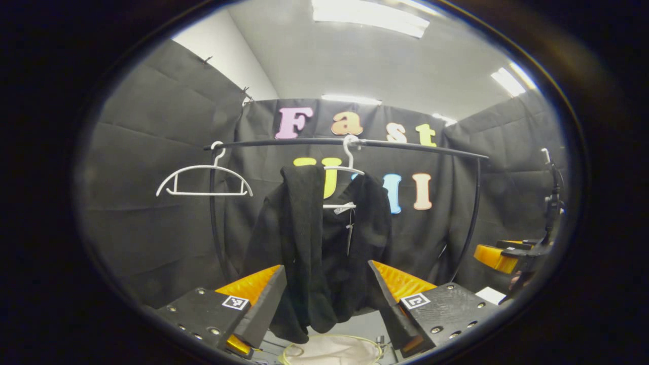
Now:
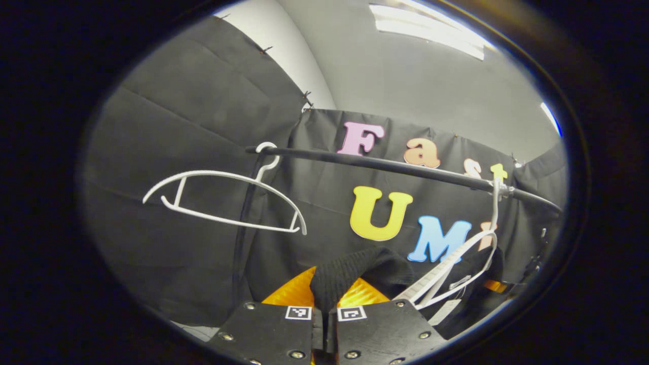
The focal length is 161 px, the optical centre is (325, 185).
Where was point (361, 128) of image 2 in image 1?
[294, 111]
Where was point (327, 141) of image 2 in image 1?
[266, 127]
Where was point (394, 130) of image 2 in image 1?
[322, 109]
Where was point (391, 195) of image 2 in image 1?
[323, 161]
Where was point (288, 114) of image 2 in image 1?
[231, 111]
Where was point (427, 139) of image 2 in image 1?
[351, 112]
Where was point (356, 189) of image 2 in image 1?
[295, 161]
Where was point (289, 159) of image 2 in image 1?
[237, 148]
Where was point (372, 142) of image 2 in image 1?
[304, 121]
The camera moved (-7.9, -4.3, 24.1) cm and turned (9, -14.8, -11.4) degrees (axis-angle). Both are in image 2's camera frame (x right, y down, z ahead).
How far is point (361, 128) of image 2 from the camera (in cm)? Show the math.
Same point in image 1: (294, 111)
Lens distortion: too large to triangulate
Estimated depth ≈ 107.9 cm
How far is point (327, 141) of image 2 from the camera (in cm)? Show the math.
Same point in image 1: (266, 127)
Lens distortion: too large to triangulate
Estimated depth ≈ 109.7 cm
